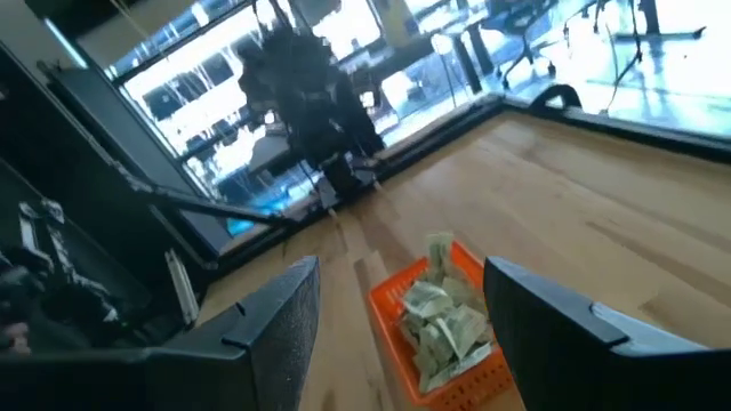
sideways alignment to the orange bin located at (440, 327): 0.048 m to the right
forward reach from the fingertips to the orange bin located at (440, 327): 0.167 m
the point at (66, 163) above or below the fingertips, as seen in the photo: above
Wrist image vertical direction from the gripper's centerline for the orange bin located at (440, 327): down
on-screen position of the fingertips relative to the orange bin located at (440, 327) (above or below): above
